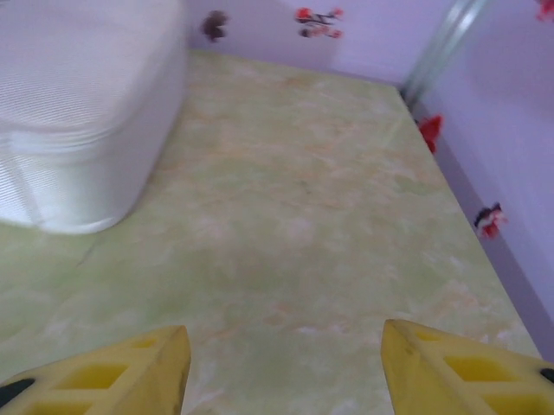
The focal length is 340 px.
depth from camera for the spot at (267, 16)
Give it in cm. About 43 centimetres from the camera.
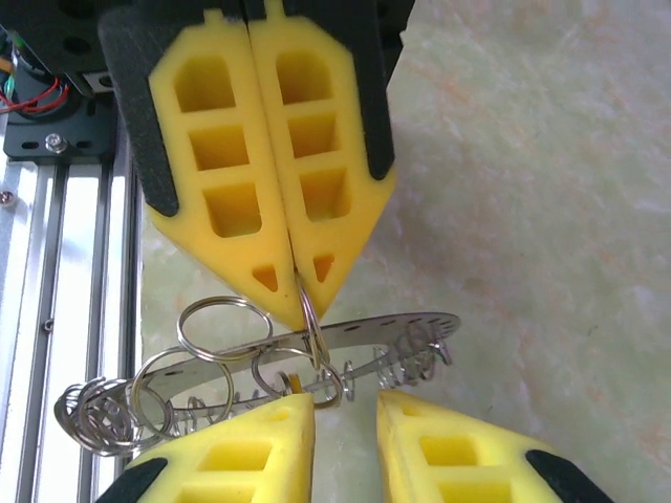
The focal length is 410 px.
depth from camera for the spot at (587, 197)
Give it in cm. About 38 centimetres from the camera.
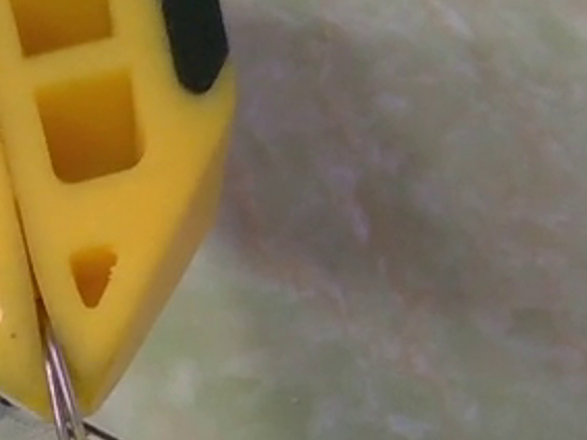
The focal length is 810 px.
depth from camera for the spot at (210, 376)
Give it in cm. About 29 centimetres from the camera.
